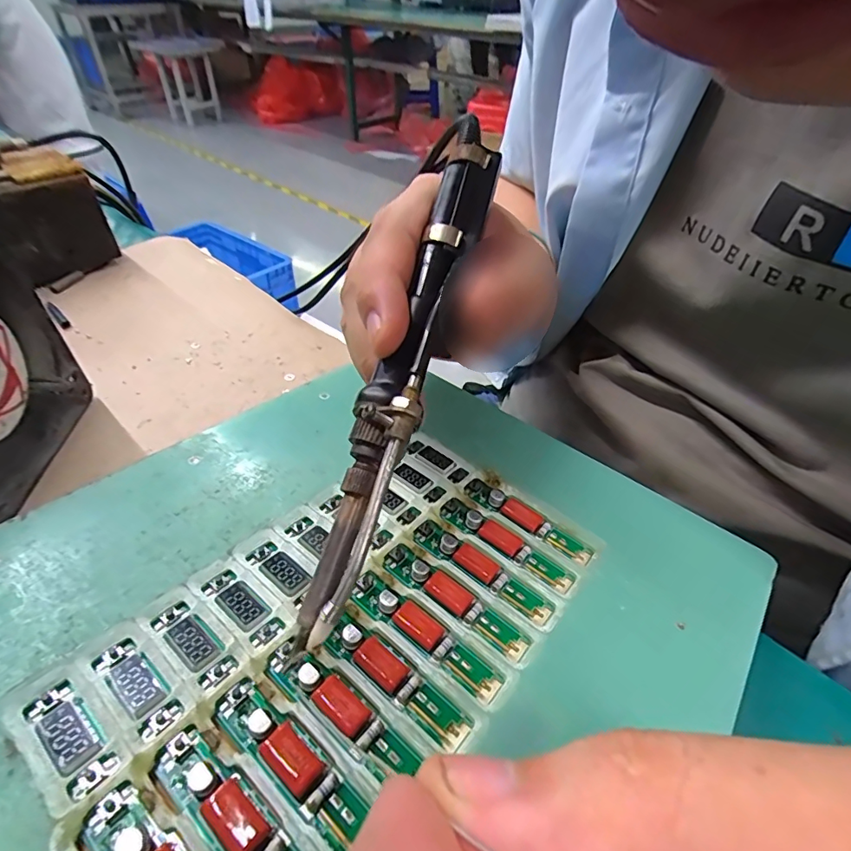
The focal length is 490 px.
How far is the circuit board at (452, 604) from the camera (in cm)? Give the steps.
Endpoints: (388, 552), (526, 652)
Real span ≈ 5.9 cm
Span in pixels = √((526 − 388)² + (652 − 552)²) = 170 px
Distance = focal length × real span / span in pixels = 490 × 5.9 / 170 = 17.0 cm
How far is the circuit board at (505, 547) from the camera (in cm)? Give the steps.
Endpoints: (445, 504), (572, 585)
Real span ≈ 5.9 cm
Span in pixels = √((572 − 445)² + (585 − 504)²) = 151 px
Distance = focal length × real span / span in pixels = 490 × 5.9 / 151 = 19.1 cm
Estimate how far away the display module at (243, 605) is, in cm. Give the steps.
Endpoints: (211, 576), (274, 645)
Real span ≈ 3.0 cm
Span in pixels = √((274 − 211)² + (645 − 576)²) = 93 px
Distance = focal length × real span / span in pixels = 490 × 3.0 / 93 = 15.8 cm
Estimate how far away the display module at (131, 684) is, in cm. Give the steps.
Endpoints: (109, 646), (167, 729)
Real span ≈ 2.8 cm
Span in pixels = √((167 − 109)² + (729 − 646)²) = 101 px
Distance = focal length × real span / span in pixels = 490 × 2.8 / 101 = 13.6 cm
